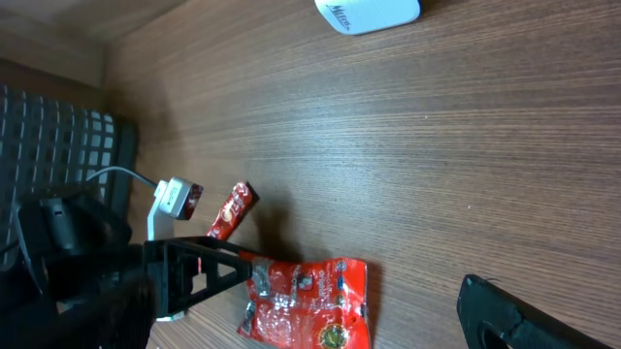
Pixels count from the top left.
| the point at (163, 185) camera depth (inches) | 13 |
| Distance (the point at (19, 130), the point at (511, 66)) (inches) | 26 |
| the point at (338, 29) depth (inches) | 13 |
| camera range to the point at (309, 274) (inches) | 12 |
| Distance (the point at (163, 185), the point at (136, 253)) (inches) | 3 |
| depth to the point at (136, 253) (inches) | 12 |
